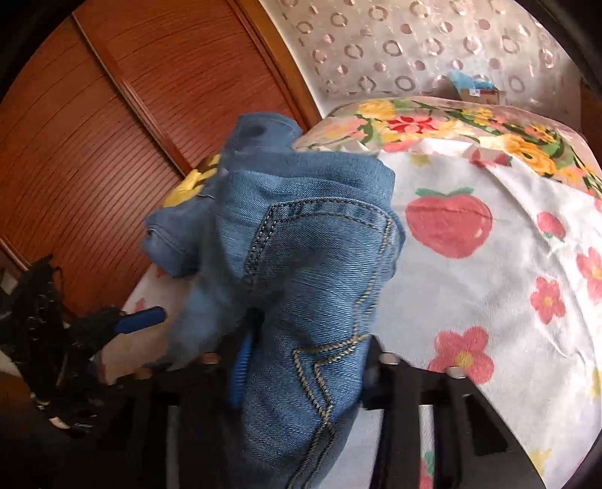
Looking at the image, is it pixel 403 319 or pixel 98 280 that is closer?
pixel 403 319

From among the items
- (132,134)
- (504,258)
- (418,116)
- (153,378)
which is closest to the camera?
(153,378)

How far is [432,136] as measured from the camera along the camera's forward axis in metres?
0.77

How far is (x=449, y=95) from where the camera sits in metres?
1.24

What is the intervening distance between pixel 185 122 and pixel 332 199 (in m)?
0.91

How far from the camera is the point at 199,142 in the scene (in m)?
0.81

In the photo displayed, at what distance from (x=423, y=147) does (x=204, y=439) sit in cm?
70.5

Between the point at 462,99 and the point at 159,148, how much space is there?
1708mm

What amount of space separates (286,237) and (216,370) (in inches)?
2.75

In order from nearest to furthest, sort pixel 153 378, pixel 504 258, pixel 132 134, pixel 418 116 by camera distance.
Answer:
1. pixel 153 378
2. pixel 504 258
3. pixel 132 134
4. pixel 418 116

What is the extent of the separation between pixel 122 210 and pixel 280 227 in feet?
2.69

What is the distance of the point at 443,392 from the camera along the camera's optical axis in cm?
6.7

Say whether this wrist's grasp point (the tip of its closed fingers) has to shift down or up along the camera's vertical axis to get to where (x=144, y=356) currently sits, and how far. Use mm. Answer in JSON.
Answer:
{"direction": "down", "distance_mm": 53}

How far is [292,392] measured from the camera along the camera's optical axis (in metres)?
0.08

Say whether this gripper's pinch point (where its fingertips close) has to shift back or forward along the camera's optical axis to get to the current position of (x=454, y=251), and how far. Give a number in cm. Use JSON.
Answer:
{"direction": "forward", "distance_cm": 7.7}

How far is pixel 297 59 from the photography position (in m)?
1.67

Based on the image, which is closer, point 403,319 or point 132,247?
point 403,319

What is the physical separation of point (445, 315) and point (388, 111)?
1.18 m

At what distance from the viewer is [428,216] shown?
24.6 cm

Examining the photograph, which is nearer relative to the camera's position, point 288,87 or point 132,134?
point 132,134

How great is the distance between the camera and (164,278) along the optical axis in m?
0.28

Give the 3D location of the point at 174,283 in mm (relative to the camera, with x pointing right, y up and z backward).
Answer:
(-154, -31, -267)

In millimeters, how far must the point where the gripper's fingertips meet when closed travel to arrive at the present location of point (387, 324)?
98

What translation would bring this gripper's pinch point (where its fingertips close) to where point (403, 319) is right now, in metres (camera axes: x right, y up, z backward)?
(0.086, -0.015, -0.060)

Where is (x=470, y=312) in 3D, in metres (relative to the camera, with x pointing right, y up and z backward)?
(0.145, -0.046, -0.167)

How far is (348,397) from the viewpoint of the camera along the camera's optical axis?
0.08 meters

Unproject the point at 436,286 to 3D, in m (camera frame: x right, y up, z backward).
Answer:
(0.123, -0.025, -0.195)
